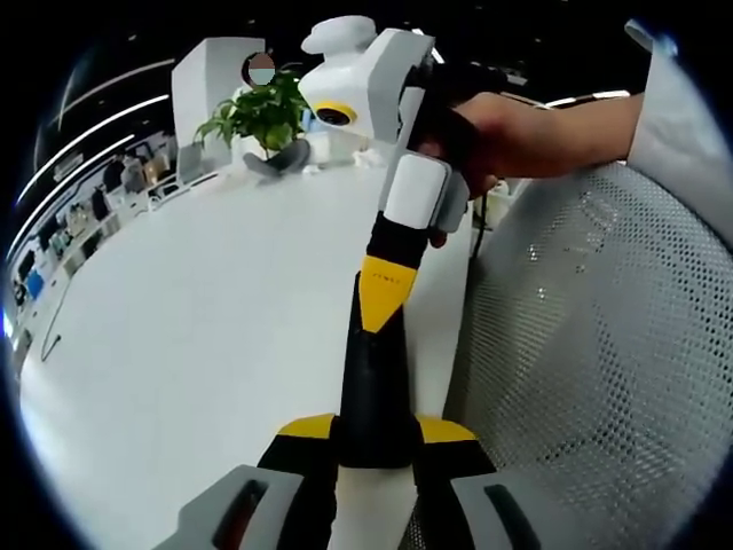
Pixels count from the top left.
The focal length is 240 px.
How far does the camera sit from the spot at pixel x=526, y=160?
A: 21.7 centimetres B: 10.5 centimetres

B

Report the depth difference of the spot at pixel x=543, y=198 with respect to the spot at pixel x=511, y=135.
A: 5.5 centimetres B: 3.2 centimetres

A

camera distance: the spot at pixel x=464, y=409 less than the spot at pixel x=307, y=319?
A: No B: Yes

B

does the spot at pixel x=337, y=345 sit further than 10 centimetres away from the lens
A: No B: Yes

B

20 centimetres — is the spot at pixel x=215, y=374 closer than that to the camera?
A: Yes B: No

A

